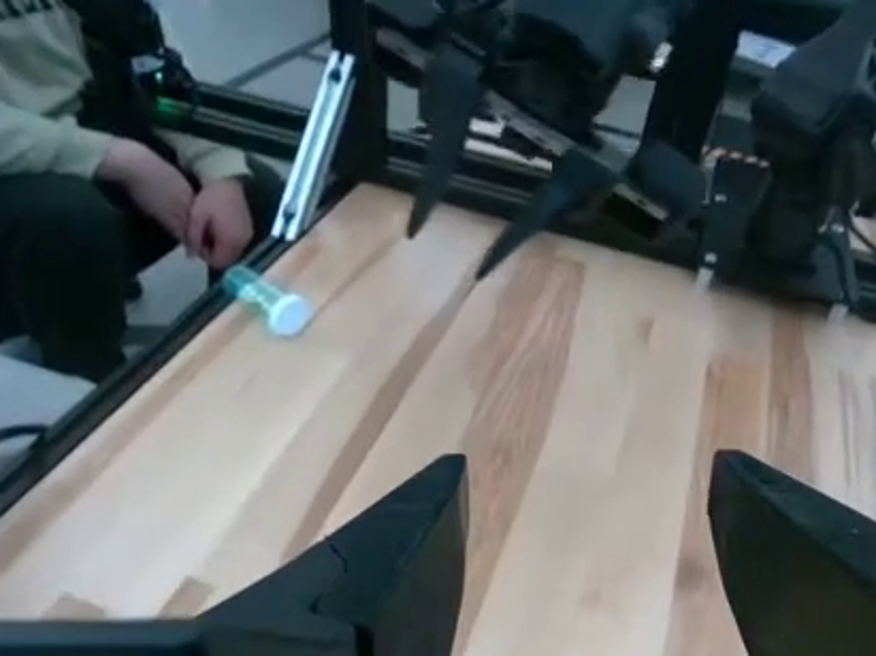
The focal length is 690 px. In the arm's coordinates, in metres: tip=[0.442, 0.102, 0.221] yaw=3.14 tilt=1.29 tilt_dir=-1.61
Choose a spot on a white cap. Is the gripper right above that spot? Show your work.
White cap: pixel (293, 312)
Going straight down, the gripper lands: below the image
Offset right in the image: about -0.143 m
Offset up in the image: about 0.310 m
Image right, in the arm's axes = (cos(yaw), sin(yaw)) = (cos(3.14), sin(3.14)) = (-1.000, 0.002)
Image up, in the arm's axes = (-sin(yaw), cos(yaw)) = (-0.002, -1.000)
Move = offset right * image right + offset up * image up = -0.143 * (-1.000, 0.002) + 0.310 * (-0.002, -1.000) = (0.142, -0.310) m
Target = tip + move = (0.442, 0.102) + (0.142, -0.310) = (0.584, -0.208) m
Length of the move = sqrt(0.142^2 + (-0.310)^2) = 0.341 m
Lined up (within 0.02 m)? 0.341 >= 0.02, so no
